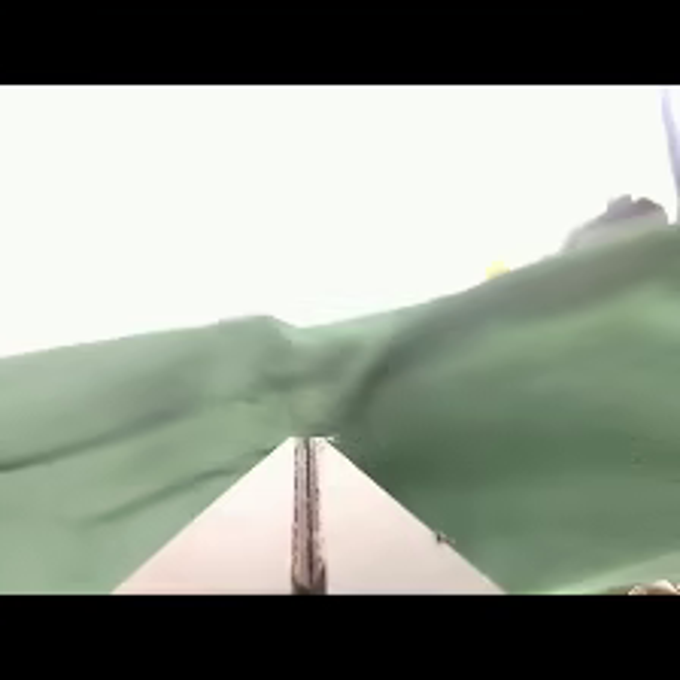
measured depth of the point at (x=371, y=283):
0.42 m
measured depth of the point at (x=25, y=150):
0.28 m
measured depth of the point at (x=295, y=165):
0.38 m
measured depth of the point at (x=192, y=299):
0.34 m
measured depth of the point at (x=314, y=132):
0.38 m
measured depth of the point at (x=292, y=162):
0.37 m
